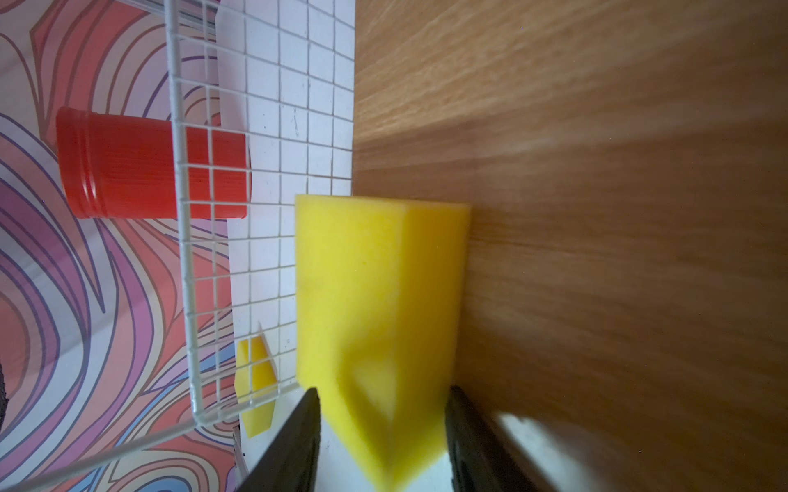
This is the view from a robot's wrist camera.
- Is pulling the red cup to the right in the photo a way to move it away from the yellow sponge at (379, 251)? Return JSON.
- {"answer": "no"}
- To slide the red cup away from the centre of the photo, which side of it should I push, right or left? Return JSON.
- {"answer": "right"}
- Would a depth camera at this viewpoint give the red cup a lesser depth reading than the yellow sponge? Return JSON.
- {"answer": "no"}
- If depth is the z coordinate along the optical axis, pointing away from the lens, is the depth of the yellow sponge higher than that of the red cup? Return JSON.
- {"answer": "no"}
